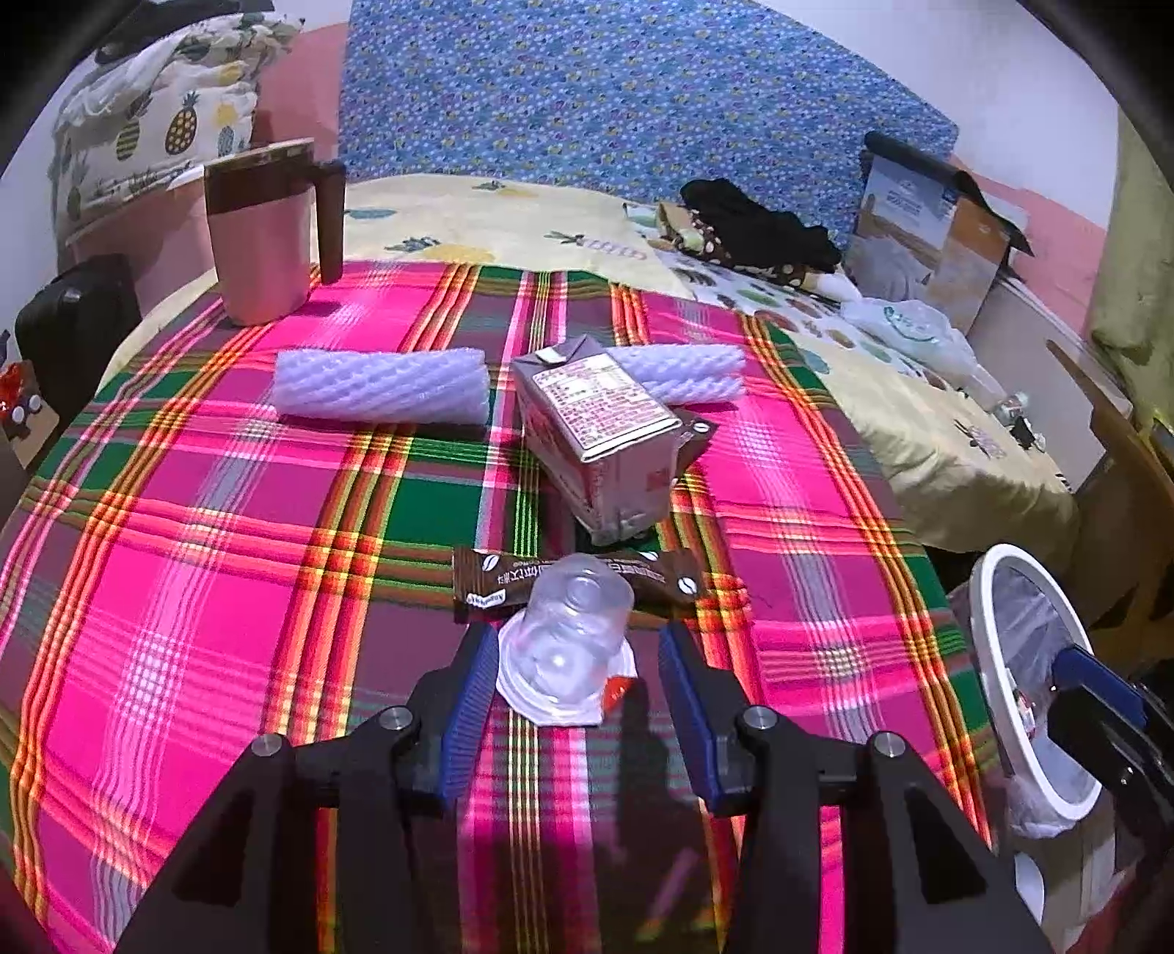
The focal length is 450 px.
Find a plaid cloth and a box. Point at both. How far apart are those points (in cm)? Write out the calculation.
Plaid cloth: at (218, 571), depth ≈ 13.2 cm
Box: at (601, 435), depth ≈ 13.9 cm
Gap across the image ≈ 15.4 cm
Depth gap = 13.9 − 13.2 = 0.7 cm
Distance = √(gap across the image² + depth gap²) = √(15.4² + 0.7²) = 15.4 cm
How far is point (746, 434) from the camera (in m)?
0.255
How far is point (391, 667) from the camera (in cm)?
12.9
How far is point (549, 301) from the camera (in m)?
0.323
